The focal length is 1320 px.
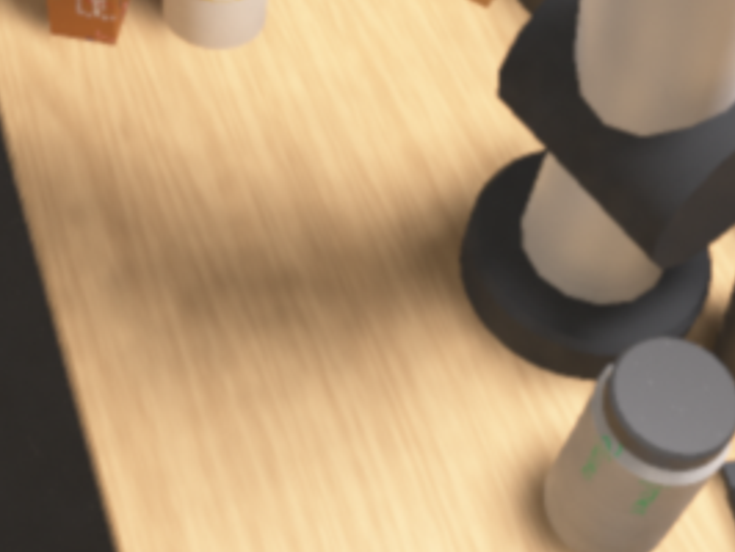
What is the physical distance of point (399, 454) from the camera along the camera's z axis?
64.5 centimetres

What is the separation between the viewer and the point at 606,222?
611 millimetres

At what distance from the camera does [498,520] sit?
2.074ft

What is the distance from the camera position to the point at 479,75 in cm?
78.6

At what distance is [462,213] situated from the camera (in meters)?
0.73
